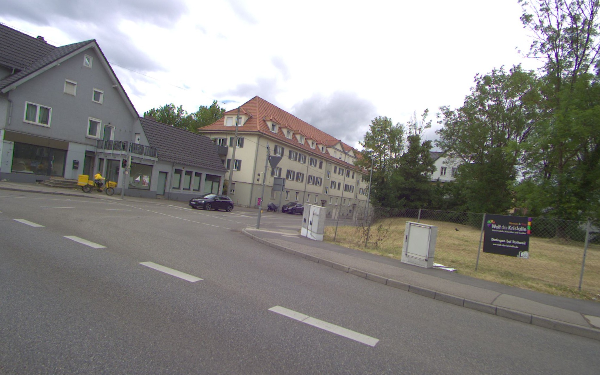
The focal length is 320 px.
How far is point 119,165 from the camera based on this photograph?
26.7 metres

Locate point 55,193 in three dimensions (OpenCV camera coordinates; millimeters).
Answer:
(-15004, 364, 19590)

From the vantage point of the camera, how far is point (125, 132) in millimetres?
30433

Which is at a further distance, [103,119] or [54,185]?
[103,119]

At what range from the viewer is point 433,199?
38166 mm

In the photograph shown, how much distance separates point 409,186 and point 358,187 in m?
37.0

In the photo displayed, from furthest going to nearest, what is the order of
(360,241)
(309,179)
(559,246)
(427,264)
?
(309,179) → (559,246) → (360,241) → (427,264)

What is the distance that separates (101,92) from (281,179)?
2192 cm

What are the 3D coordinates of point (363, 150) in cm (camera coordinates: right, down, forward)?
(730, -408, 3733)

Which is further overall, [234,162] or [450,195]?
[234,162]

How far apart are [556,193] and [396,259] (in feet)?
54.3

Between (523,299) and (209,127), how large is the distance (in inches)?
1714

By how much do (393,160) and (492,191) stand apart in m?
9.54

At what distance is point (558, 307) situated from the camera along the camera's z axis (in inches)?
234

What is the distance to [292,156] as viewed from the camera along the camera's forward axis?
4845 centimetres

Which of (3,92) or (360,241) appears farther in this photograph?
(3,92)

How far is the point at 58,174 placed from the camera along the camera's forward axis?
2605cm

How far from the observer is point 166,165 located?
2972 cm

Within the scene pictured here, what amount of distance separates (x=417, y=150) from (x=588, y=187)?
65.7 feet

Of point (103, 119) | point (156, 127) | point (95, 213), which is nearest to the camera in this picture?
point (95, 213)

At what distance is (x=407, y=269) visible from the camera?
8087mm

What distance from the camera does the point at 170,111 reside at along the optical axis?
41.9 metres

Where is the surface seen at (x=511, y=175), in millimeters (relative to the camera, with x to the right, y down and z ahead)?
(18861, -1030, 29010)
